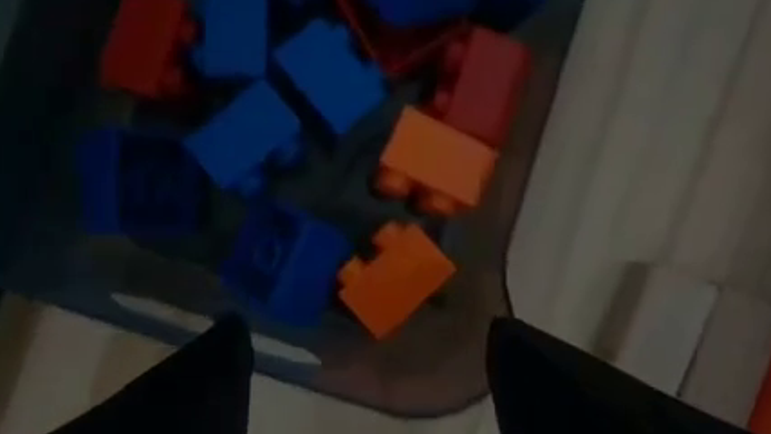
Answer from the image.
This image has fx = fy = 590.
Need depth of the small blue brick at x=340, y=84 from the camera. About 0.172 meters from the camera.
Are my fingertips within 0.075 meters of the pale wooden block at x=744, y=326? no
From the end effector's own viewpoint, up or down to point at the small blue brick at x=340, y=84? Up, in the image.
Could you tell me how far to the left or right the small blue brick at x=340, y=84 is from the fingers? Something like 0.006 meters to the left.
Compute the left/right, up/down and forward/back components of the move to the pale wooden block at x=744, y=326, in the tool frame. The gripper should go 0.139 meters to the right, 0.043 meters down and 0.089 meters forward.
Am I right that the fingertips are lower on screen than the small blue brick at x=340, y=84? Yes.
